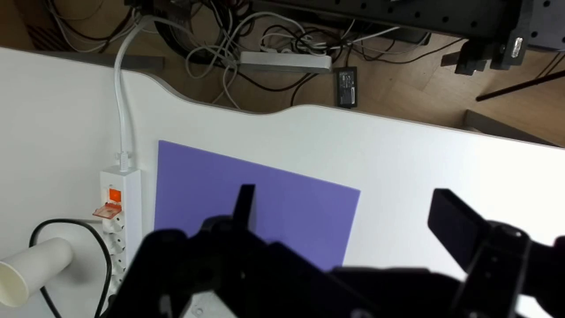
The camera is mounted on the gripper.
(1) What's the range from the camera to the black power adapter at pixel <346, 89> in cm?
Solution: approximately 131.8 centimeters
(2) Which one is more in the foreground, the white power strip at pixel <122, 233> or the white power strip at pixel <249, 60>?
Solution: the white power strip at pixel <122, 233>
